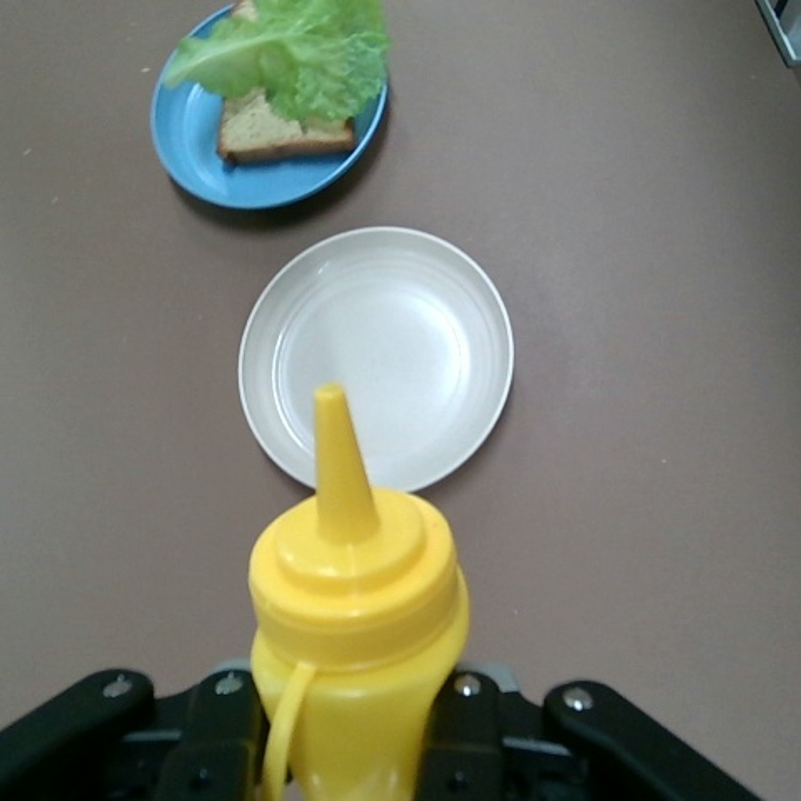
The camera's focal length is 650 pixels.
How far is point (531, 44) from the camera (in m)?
0.52
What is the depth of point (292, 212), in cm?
51.8
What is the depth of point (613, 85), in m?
0.50
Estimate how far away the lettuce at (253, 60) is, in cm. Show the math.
Actual size ~ 16.0 cm
Edge pixels: (171, 60), (384, 60)
Apparent size = 384 - 171 = 213 px
Depth = focal length * actual size / apparent size = 650 * 16.0 / 213 = 48.8 cm
